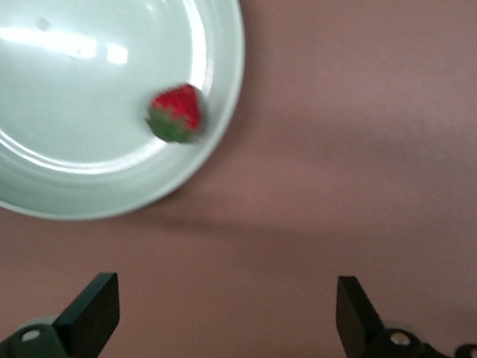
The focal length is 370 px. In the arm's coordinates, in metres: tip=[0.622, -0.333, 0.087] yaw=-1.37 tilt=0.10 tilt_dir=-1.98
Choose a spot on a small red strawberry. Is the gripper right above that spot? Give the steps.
Small red strawberry: pixel (175, 115)
Where the gripper would land: (225, 228)
Gap right in the picture ≈ -0.026 m
Gap up in the picture ≈ 0.078 m
Picture right, in the arm's axes = (cos(yaw), sin(yaw)) = (cos(-1.37), sin(-1.37)) = (0.199, -0.980)
Picture up, in the arm's axes = (-sin(yaw), cos(yaw)) = (0.980, 0.199)
Move = gap right * picture right + gap up * picture up = -0.026 * (0.199, -0.980) + 0.078 * (0.980, 0.199) = (0.071, 0.041) m
Goal = tip + move = (0.622, -0.333) + (0.071, 0.041) = (0.693, -0.292) m
Distance to move = sqrt(0.071^2 + 0.041^2) = 0.082 m
Lined up (within 0.02 m)? 0.082 >= 0.02, so no
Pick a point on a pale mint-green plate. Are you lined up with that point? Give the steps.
Pale mint-green plate: pixel (61, 41)
Where the gripper would land: (225, 228)
Gap right in the picture ≈ -0.095 m
Gap up in the picture ≈ 0.122 m
Picture right, in the arm's axes = (cos(yaw), sin(yaw)) = (cos(-1.37), sin(-1.37)) = (0.199, -0.980)
Picture up, in the arm's axes = (-sin(yaw), cos(yaw)) = (0.980, 0.199)
Move = gap right * picture right + gap up * picture up = -0.095 * (0.199, -0.980) + 0.122 * (0.980, 0.199) = (0.101, 0.117) m
Goal = tip + move = (0.622, -0.333) + (0.101, 0.117) = (0.723, -0.216) m
Distance to move = sqrt(0.101^2 + 0.117^2) = 0.155 m
Lined up (within 0.02 m)? 0.155 >= 0.02, so no
